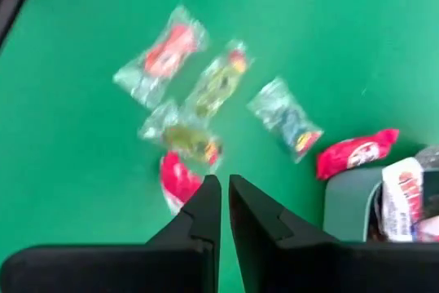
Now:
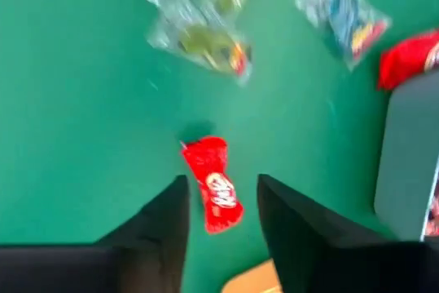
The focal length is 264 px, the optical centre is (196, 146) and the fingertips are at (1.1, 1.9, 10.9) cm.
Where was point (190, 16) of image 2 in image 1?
[176, 118]
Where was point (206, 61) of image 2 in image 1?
[185, 152]
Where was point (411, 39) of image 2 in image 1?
[337, 145]
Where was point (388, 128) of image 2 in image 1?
[325, 210]
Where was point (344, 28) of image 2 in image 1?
[291, 134]
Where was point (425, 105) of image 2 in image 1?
[350, 196]
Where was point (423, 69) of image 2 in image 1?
[346, 167]
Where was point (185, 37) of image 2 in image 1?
[170, 132]
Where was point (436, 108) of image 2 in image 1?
[358, 199]
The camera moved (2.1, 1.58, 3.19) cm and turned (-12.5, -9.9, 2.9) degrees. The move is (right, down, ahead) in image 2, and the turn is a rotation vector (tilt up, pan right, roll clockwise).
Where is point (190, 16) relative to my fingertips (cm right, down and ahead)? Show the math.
Match in image 1: (176, 118)
Lens distortion: small
Without the rotation = (176, 118) rotated by (12.5, 9.9, -2.9) degrees = (219, 57)
Shift in y = 57 − 16 = 41 px
Pixels from centre = 57 − 146 = -89 px
Depth = (focal length × move down − pixels from centre × move ahead) / shift = (264 × 1.58 − (-89) × 3.19) / 41 = (417.12 − (-283.91)) / 41 = 701.03 / 41 = 17.1 cm
Right of the camera = (x − centre x) × depth / focal length = (190 − 196) × 17.1 / 264 = -0.4 cm
Down from the camera = (y − centre y) × depth / focal length = (16 − 146) × 17.1 / 264 = -8.4 cm
From the fingertips = (right, down, depth) − fingertips = (-0.4, -8.4, 17.1) − (1.1, 1.9, 10.9) = (-1.5, -10.3, 6.2) cm
Between the fingers? no
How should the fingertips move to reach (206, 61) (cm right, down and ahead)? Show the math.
Match in image 1: (185, 152)
Lens distortion: small
Without the rotation = (185, 152) rotated by (12.5, 9.9, -2.9) degrees = (230, 93)
Shift in y = 93 − 61 = 32 px
Pixels from centre = 93 − 146 = -53 px
Depth = (focal length × move down − pixels from centre × move ahead) / shift = (264 × 1.58 − (-53) × 3.19) / 32 = (417.12 − (-169.07)) / 32 = 586.19 / 32 = 18.3 cm
Right of the camera = (x − centre x) × depth / focal length = (206 − 196) × 18.3 / 264 = 0.7 cm
Down from the camera = (y − centre y) × depth / focal length = (61 − 146) × 18.3 / 264 = -5.9 cm
From the fingertips = (right, down, depth) − fingertips = (0.7, -5.9, 18.3) − (1.1, 1.9, 10.9) = (-0.4, -7.8, 7.4) cm
Between the fingers? no
